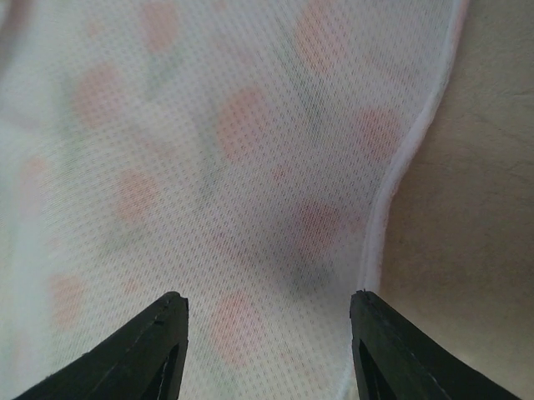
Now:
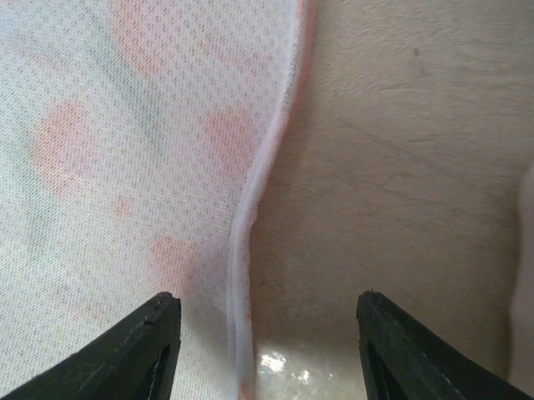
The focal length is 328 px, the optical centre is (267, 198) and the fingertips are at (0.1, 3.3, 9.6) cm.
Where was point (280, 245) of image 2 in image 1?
[419, 211]
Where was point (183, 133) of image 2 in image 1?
[338, 122]
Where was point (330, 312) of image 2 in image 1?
[456, 270]
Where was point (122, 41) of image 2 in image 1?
[301, 45]
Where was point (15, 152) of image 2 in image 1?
[201, 122]
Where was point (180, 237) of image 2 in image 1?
[325, 202]
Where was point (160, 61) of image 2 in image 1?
[330, 64]
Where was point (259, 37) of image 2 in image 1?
[411, 55]
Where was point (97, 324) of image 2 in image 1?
[243, 268]
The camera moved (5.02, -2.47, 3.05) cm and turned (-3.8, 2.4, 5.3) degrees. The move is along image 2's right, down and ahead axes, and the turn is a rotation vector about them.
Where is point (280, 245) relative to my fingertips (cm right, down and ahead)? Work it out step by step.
Match in image 1: (419, 211)
Lens distortion: small
Corrected for the turn = (419, 211) rotated by (3.8, -2.4, -5.3) degrees = (402, 176)
Shift in x = 402 - 280 = 122 px
Pixels from centre = 402 - 267 = 135 px
Depth = (focal length · move right - pixels from centre · move ahead) / shift = (328 · 5.02 - 135 · 3.05) / 122 = (1646.56 - 411.75) / 122 = 1234.81 / 122 = 10.1 cm
Right of the camera = (x - centre x) · depth / focal length = (280 - 267) · 10.1 / 328 = 0.4 cm
Down from the camera = (y - centre y) · depth / focal length = (245 - 198) · 10.1 / 328 = 1.4 cm
From the fingertips = (right, down, depth) - fingertips = (0.4, 1.4, 10.1) - (0.1, 3.3, 9.6) = (0.3, -1.9, 0.5) cm
Between the fingers? maybe
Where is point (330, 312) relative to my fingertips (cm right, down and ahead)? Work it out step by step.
Match in image 1: (456, 270)
Lens distortion: small
Corrected for the turn = (456, 270) rotated by (3.8, -2.4, -5.3) degrees = (441, 230)
Shift in x = 441 - 330 = 111 px
Pixels from centre = 441 - 267 = 174 px
Depth = (focal length · move right - pixels from centre · move ahead) / shift = (328 · 5.02 - 174 · 3.05) / 111 = (1646.56 - 530.7) / 111 = 1115.86 / 111 = 10.1 cm
Right of the camera = (x - centre x) · depth / focal length = (330 - 267) · 10.1 / 328 = 1.9 cm
Down from the camera = (y - centre y) · depth / focal length = (312 - 198) · 10.1 / 328 = 3.5 cm
From the fingertips = (right, down, depth) - fingertips = (1.9, 3.5, 10.1) - (0.1, 3.3, 9.6) = (1.8, 0.2, 0.5) cm
Between the fingers? yes
